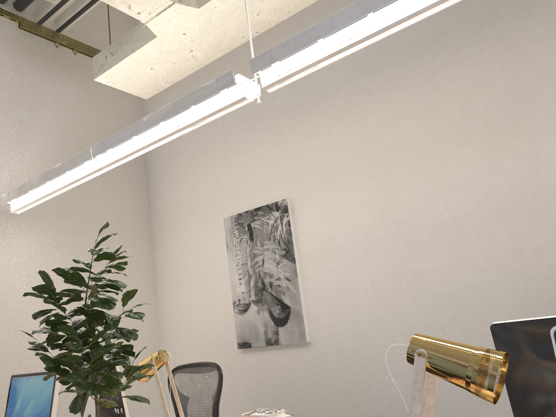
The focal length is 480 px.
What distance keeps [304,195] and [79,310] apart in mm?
2419

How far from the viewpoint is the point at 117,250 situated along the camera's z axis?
6.62 ft

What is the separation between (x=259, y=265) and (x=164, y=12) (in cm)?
219

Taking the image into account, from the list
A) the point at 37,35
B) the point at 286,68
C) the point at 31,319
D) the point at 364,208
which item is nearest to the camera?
the point at 286,68

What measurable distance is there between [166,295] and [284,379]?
1614 millimetres

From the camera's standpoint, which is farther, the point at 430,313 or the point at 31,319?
the point at 31,319

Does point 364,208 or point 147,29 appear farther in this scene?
point 364,208

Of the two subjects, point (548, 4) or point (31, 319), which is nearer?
point (548, 4)

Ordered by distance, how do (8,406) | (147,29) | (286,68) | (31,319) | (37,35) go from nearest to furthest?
(286,68) → (8,406) → (147,29) → (31,319) → (37,35)

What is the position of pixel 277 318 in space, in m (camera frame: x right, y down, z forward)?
(0.00, 0.85, 3.98)

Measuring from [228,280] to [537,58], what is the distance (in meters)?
2.96

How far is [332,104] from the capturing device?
394 centimetres

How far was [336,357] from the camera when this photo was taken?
145 inches

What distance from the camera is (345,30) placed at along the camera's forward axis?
2038 mm

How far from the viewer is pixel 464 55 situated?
3334 millimetres

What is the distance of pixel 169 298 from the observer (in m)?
4.86

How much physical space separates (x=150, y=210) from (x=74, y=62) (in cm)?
168

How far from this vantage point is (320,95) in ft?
13.2

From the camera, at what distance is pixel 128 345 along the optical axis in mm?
2017

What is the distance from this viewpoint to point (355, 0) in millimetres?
3910

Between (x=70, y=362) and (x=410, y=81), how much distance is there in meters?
2.93

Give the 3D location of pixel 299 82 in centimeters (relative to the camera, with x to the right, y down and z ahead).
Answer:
(19, -115, 416)

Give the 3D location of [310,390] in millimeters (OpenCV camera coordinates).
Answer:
(254, 1370, 3787)
